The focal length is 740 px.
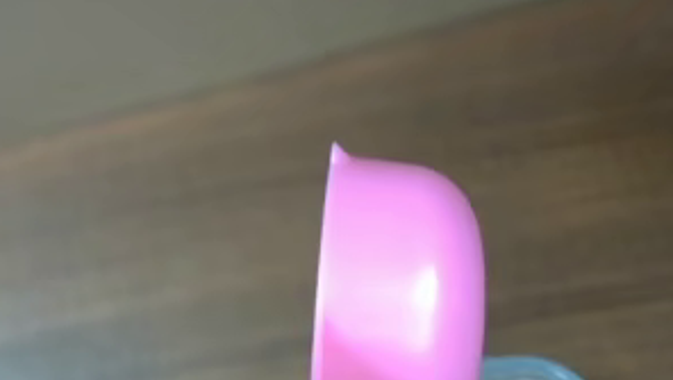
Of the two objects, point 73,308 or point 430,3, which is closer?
point 73,308

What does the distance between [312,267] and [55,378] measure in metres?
0.191

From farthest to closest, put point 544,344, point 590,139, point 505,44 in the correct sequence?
1. point 505,44
2. point 590,139
3. point 544,344

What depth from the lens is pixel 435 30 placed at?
0.581 m

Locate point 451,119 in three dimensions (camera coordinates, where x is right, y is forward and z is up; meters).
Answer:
(0.082, 0.535, 0.049)

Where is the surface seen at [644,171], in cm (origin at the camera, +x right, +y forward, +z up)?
(20.0, 48.5, 1.1)

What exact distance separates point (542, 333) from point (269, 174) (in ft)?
0.731

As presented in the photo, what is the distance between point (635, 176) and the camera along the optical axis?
48.4cm

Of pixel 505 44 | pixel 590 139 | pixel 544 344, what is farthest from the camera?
pixel 505 44

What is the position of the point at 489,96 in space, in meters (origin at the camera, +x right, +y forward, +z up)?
(0.110, 0.539, 0.066)

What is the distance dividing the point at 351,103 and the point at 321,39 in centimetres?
5.6

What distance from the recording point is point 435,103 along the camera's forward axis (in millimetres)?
545

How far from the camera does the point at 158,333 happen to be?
0.491 meters

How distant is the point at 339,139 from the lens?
54.5 centimetres

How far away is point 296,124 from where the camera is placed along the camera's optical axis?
1.839ft

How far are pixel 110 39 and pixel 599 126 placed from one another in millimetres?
349

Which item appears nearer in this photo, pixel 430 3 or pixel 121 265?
pixel 121 265

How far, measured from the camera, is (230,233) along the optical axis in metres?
0.521

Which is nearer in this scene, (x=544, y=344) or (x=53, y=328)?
(x=544, y=344)

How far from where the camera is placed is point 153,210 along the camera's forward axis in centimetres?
54.5

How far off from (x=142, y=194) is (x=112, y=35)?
0.117 meters

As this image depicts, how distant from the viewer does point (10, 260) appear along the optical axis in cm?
54.7

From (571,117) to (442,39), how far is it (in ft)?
0.390
